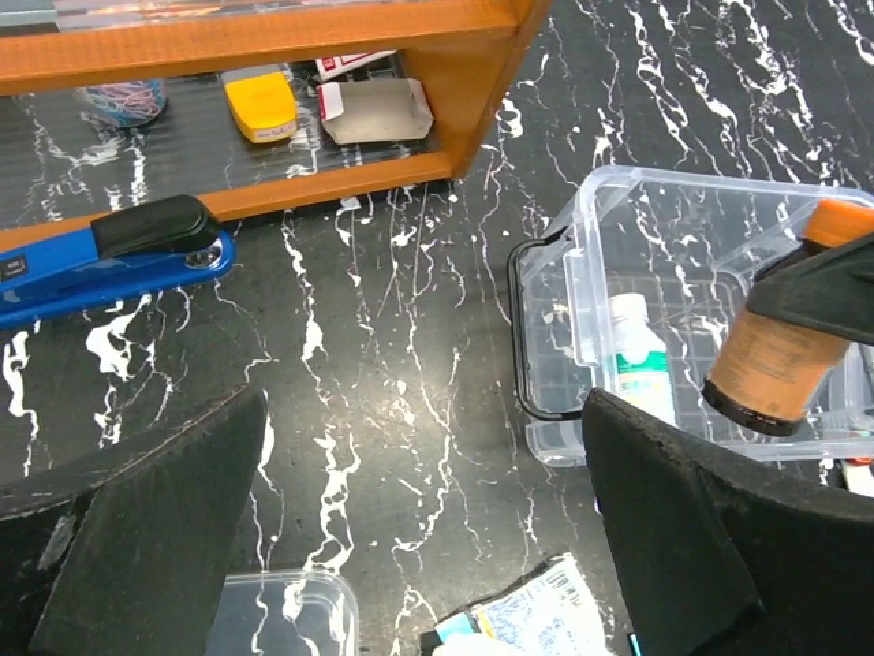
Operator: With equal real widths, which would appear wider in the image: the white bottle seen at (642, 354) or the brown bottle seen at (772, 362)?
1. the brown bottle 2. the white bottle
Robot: 1. the brown bottle
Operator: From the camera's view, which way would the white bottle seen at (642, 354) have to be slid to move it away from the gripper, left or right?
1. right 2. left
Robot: 1. right
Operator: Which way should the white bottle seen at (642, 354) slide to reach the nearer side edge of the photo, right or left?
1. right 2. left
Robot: 1. right
